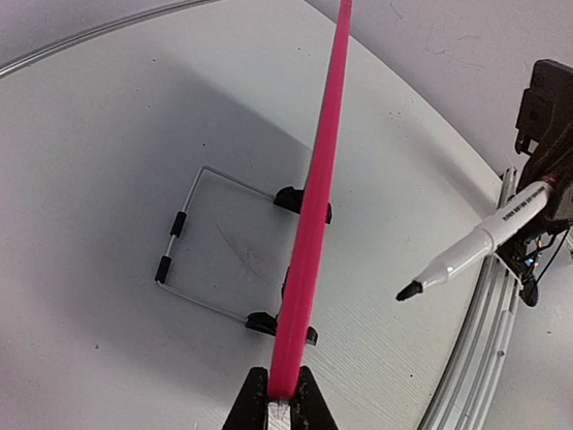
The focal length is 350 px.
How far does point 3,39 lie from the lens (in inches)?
13.55

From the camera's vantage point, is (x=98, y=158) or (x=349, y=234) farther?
(x=349, y=234)

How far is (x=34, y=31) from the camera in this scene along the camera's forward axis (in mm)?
382

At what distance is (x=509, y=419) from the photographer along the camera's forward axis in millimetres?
402

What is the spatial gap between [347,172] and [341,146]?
0.157 ft

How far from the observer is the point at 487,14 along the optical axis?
21.95 inches

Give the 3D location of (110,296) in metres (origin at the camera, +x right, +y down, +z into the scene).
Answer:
(-0.168, 0.079, 0.304)

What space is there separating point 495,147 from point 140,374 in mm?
812

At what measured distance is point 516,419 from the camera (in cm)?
40.7

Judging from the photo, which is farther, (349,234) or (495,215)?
(349,234)

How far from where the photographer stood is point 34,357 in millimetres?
246

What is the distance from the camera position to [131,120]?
0.41 metres

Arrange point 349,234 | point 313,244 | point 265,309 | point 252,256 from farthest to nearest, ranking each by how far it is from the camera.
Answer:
point 349,234 → point 252,256 → point 265,309 → point 313,244

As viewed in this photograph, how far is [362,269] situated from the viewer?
436 mm

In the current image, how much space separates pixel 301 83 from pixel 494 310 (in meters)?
0.50

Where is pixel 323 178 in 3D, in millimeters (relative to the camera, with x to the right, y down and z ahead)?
(10, -10, 93)

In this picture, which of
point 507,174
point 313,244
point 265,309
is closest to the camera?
point 313,244

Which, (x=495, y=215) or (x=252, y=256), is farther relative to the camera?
(x=252, y=256)

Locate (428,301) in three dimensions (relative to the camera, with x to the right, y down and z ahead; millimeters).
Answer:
(199, 122, 456)

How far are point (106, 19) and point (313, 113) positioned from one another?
0.40 m

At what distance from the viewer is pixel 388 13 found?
27.00 inches

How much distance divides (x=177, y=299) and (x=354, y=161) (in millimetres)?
332

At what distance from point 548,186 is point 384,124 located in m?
0.53
